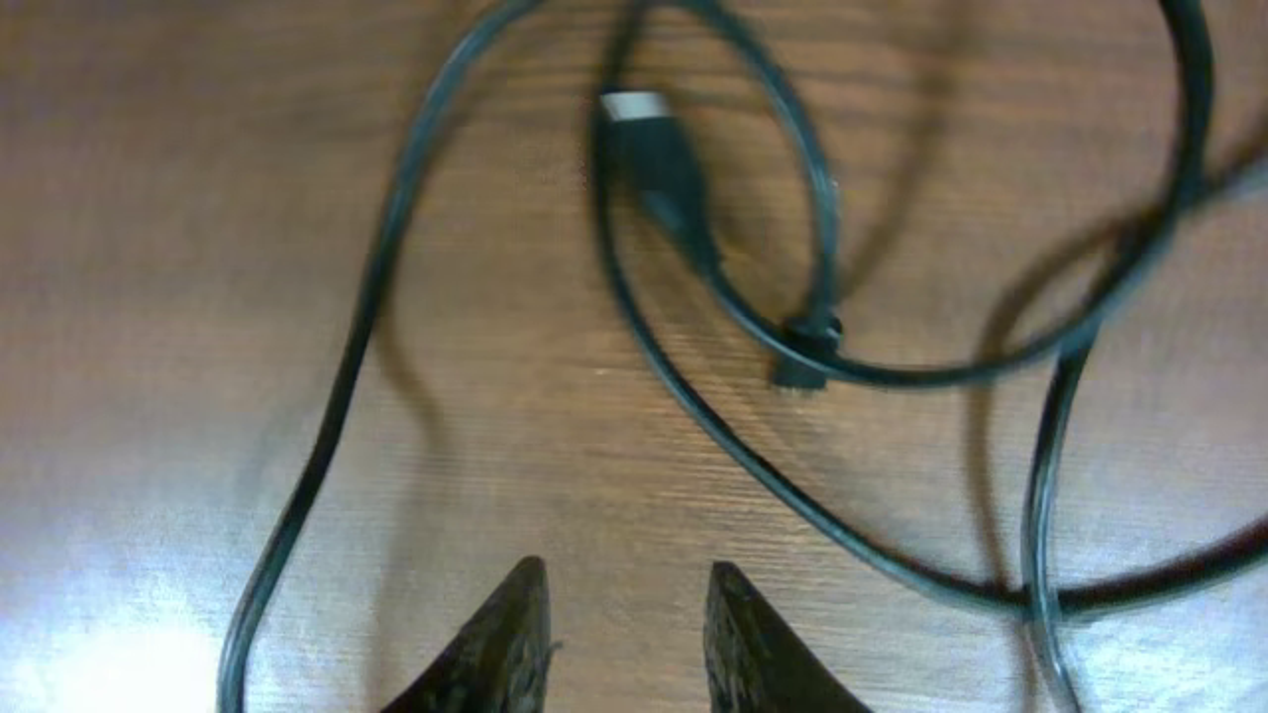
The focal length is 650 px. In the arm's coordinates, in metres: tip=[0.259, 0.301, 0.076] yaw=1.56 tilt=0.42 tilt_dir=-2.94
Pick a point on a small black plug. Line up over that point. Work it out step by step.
Small black plug: at (799, 377)
Spot straight below the gripper: (657, 473)
Gap right in the picture ≈ 0.039 m
Gap up in the picture ≈ 0.028 m
Picture right, in the arm's axes = (cos(yaw), sin(yaw)) = (cos(1.56), sin(1.56)) = (0.011, 1.000)
Picture up, in the arm's axes = (-sin(yaw), cos(yaw)) = (-1.000, 0.011)
Move = gap right * picture right + gap up * picture up = 0.039 * (0.011, 1.000) + 0.028 * (-1.000, 0.011) = (-0.028, 0.039) m
New position = tip + move = (0.259, 0.301) + (-0.028, 0.039) = (0.231, 0.340) m
Distance to move = sqrt((-0.028)^2 + 0.039^2) = 0.048 m
Lined up before moving (within 0.02 m)? 0.048 >= 0.02, so no
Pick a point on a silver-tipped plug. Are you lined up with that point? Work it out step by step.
Silver-tipped plug: at (640, 115)
Spot straight below the gripper: (657, 473)
Gap right in the picture ≈ -0.005 m
Gap up in the picture ≈ 0.099 m
Picture right, in the arm's axes = (cos(yaw), sin(yaw)) = (cos(1.56), sin(1.56)) = (0.011, 1.000)
Picture up, in the arm's axes = (-sin(yaw), cos(yaw)) = (-1.000, 0.011)
Move = gap right * picture right + gap up * picture up = -0.005 * (0.011, 1.000) + 0.099 * (-1.000, 0.011) = (-0.099, -0.004) m
New position = tip + move = (0.259, 0.301) + (-0.099, -0.004) = (0.160, 0.297) m
Distance to move = sqrt((-0.099)^2 + (-0.004)^2) = 0.099 m
Lined up (within 0.02 m)? 0.099 >= 0.02, so no
